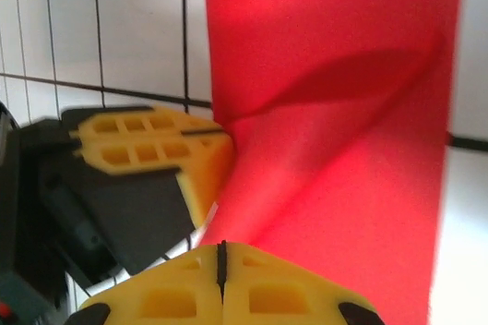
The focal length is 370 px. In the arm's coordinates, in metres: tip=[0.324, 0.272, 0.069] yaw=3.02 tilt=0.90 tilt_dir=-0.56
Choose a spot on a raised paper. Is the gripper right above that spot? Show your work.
Raised paper: pixel (334, 210)
Going straight down, the gripper lands at: (341, 212)
Offset right in the picture: about -0.003 m
Offset up in the picture: about 0.000 m
Picture right, in the arm's axes = (cos(yaw), sin(yaw)) = (cos(3.02), sin(3.02)) = (-0.993, 0.121)
Picture up, in the arm's axes = (-sin(yaw), cos(yaw)) = (-0.121, -0.993)
Move = offset right * picture right + offset up * picture up = -0.003 * (-0.993, 0.121) + 0.000 * (-0.121, -0.993) = (0.003, 0.000) m
Target = tip + move = (0.324, 0.272) + (0.003, 0.000) = (0.327, 0.272) m
Length of the move = sqrt(0.003^2 + 0.000^2) = 0.003 m
Lined up (within 0.02 m)? 0.003 < 0.02, so yes
